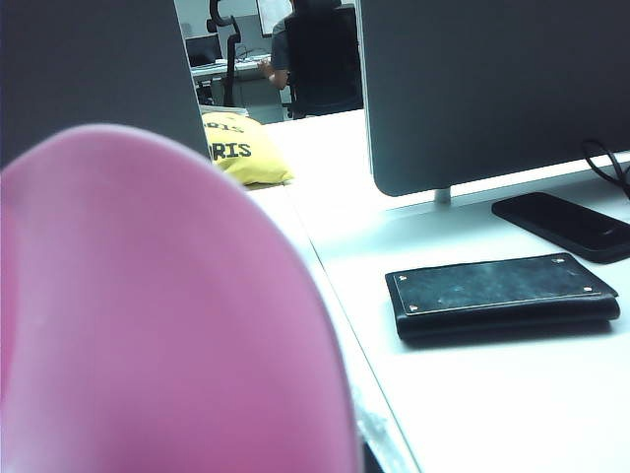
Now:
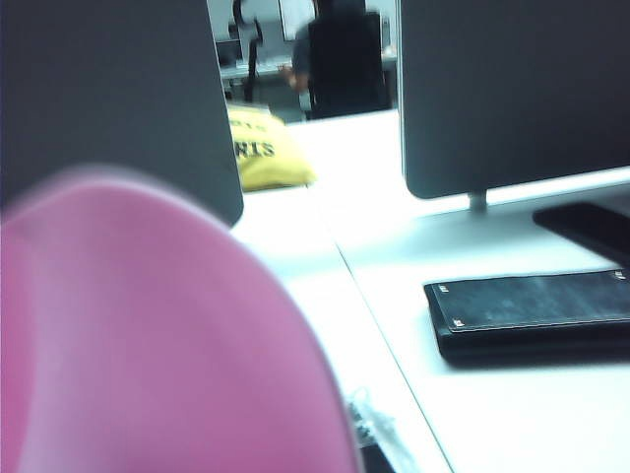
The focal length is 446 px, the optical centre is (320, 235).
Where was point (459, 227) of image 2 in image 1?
[424, 220]
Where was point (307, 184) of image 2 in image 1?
[284, 183]
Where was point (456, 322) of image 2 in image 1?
[411, 307]
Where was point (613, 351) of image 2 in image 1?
[551, 327]
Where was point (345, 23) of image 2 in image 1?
[321, 17]
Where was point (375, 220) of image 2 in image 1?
[347, 215]
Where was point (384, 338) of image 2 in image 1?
[350, 324]
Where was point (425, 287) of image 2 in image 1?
[386, 276]
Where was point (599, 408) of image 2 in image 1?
[535, 377]
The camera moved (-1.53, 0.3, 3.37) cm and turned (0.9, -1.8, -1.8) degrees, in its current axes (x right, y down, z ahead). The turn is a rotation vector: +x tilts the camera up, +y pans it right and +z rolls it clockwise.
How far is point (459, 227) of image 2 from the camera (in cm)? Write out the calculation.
Match in image 1: (424, 220)
Lens distortion: small
Corrected for the turn = (424, 220) rotated by (-0.9, 1.8, 1.8) degrees = (439, 230)
Disparity in x = 439 - 459 = -20 px
Pixels from centre = 439 - 320 = 119 px
Depth = (focal length * move right - pixels from centre * move ahead) / disparity = (446 * (-1.53) - 119 * 3.37) / (-20) = (-682.38 - 401.03) / (-20) = -1083.41 / (-20) = 54.2 cm
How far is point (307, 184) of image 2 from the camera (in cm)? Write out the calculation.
Match in image 1: (284, 183)
Lens distortion: small
Corrected for the turn = (284, 183) rotated by (-0.9, 1.8, 1.8) degrees = (300, 189)
Disparity in x = 300 - 307 = -7 px, too small to triangulate
Depth by eye: about 74.6 cm
